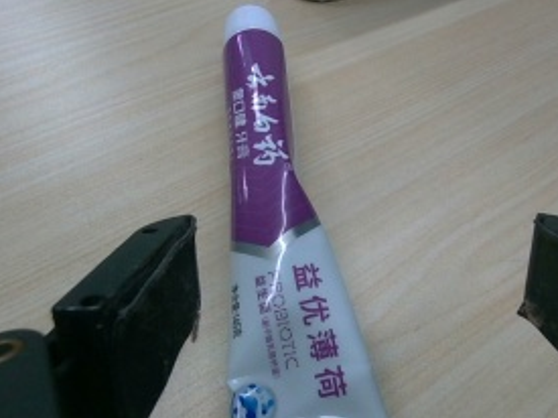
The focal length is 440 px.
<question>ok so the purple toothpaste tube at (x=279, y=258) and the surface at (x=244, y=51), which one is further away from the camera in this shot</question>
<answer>the surface at (x=244, y=51)</answer>
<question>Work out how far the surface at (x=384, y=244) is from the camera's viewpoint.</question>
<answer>roughly 16.4 centimeters</answer>
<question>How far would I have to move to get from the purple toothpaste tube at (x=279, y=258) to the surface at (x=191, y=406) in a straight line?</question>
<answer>roughly 5.0 centimeters</answer>
